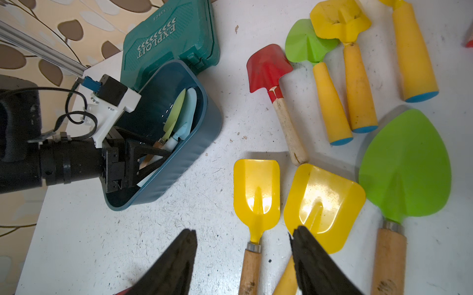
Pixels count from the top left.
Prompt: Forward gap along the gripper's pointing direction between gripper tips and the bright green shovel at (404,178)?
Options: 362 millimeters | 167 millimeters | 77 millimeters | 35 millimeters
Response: 77 millimeters

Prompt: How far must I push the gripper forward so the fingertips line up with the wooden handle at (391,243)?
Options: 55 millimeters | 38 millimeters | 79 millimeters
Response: 38 millimeters

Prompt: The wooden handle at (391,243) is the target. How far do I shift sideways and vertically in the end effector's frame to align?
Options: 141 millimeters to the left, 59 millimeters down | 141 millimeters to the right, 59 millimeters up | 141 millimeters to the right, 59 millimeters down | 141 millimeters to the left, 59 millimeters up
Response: 141 millimeters to the right, 59 millimeters down

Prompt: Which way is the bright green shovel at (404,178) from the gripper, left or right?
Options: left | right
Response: right

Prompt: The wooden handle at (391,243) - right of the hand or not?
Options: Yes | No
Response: Yes

